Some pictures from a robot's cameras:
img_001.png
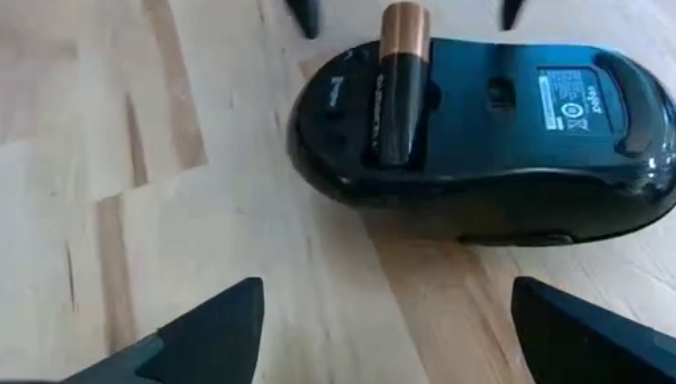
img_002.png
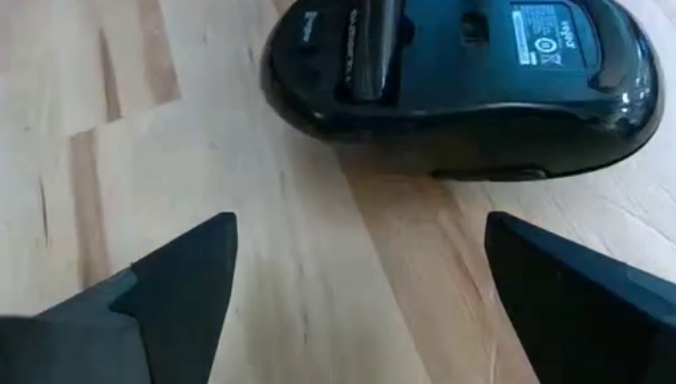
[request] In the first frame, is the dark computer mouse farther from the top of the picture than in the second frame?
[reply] yes
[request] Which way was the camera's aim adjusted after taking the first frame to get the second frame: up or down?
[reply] down
